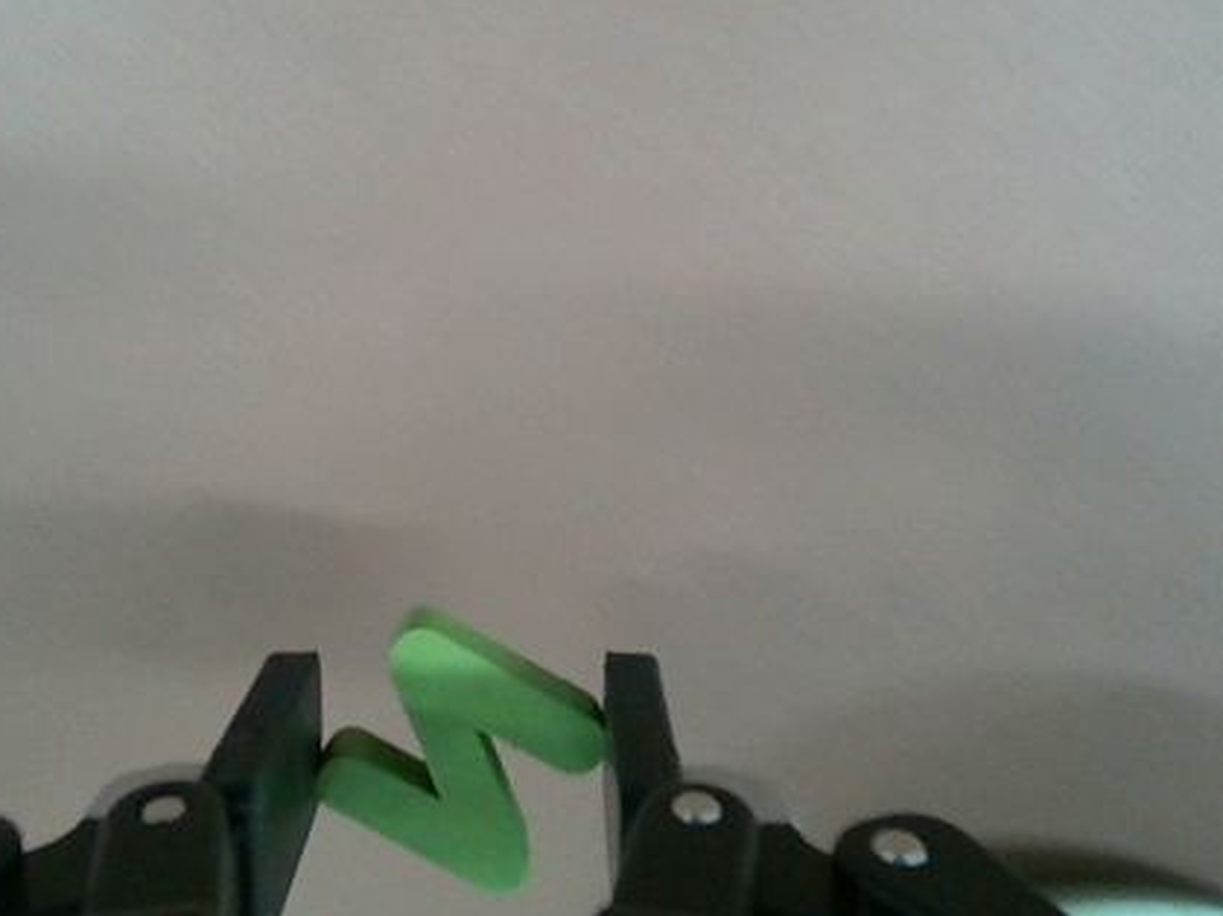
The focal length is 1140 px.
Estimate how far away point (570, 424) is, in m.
0.234
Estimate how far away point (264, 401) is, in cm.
23.2
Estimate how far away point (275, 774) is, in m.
0.134
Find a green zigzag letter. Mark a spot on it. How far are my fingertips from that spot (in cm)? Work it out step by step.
Where the fingertips would meet: at (457, 757), depth ≈ 16.4 cm
Green zigzag letter: at (456, 751), depth ≈ 14.4 cm
Forward = object depth - fingertip depth = 14.4 - 16.4 = -2.0 cm
Right of the fingertips ≈ 0.1 cm
Down from the fingertips ≈ -0.9 cm
Total distance = √(forward² + right² + down²) = √((-2.0)² + 0.1² + (-0.9)²) = 2.2 cm
